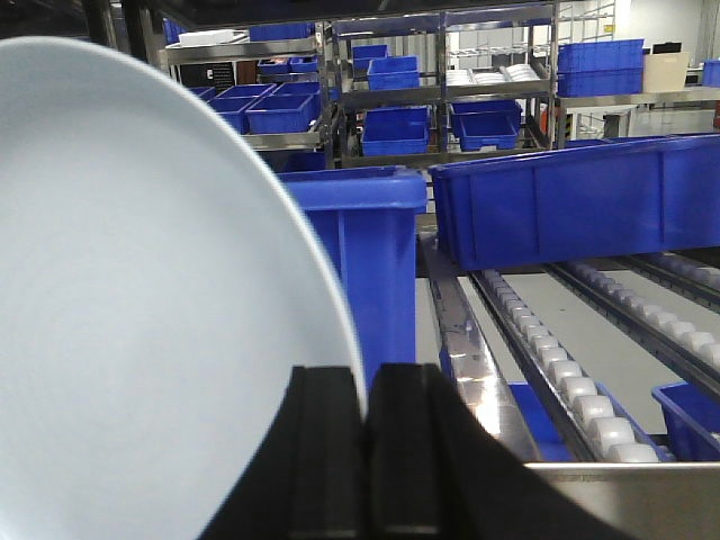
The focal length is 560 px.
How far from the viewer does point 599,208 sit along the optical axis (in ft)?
2.866

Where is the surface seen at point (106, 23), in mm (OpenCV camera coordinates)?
(-402, -363, 894)

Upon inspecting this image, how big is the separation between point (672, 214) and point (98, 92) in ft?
2.976

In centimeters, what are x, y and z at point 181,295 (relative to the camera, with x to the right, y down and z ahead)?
(-5.0, 1.2, 15.7)

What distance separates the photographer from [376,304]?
0.972ft

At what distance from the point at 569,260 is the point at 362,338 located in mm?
645

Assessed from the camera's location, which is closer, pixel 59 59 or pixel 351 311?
pixel 59 59

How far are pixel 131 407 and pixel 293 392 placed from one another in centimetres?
8.4

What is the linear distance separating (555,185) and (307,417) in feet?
2.761

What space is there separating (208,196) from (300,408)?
0.074 m

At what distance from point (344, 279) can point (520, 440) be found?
13.9cm

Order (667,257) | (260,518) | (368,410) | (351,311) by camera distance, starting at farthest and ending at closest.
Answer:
1. (667,257)
2. (351,311)
3. (368,410)
4. (260,518)

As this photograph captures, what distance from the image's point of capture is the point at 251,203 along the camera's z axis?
0.471ft

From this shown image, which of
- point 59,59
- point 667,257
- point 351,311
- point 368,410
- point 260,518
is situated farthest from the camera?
point 667,257

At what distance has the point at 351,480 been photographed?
7.9 centimetres

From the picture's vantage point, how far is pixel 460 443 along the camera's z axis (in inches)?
3.35

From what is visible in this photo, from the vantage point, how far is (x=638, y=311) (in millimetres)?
657

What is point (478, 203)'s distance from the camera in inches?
34.50

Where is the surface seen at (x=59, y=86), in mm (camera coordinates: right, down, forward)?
(-82, -45, 153)

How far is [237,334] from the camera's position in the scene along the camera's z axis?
15.4cm

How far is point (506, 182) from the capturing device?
866mm

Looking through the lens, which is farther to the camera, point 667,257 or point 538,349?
point 667,257
